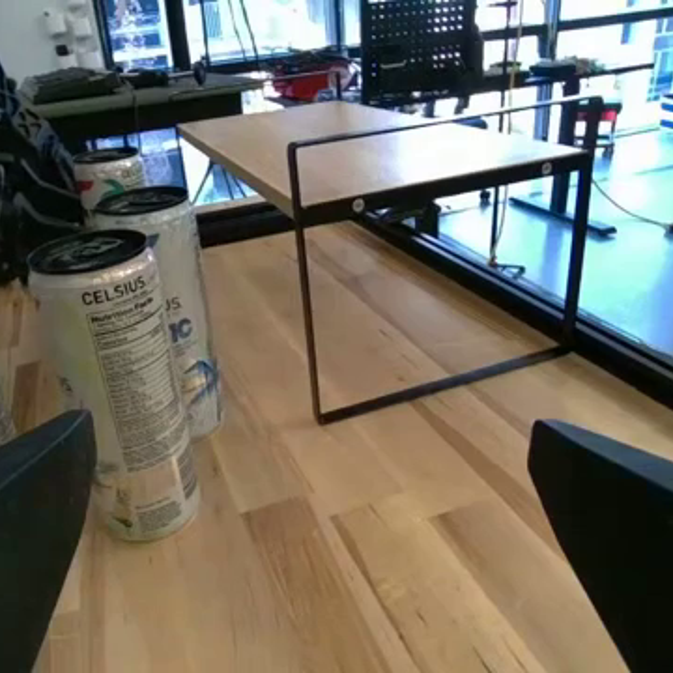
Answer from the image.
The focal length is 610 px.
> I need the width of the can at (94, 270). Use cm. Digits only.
5.3
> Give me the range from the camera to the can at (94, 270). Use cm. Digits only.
25.4
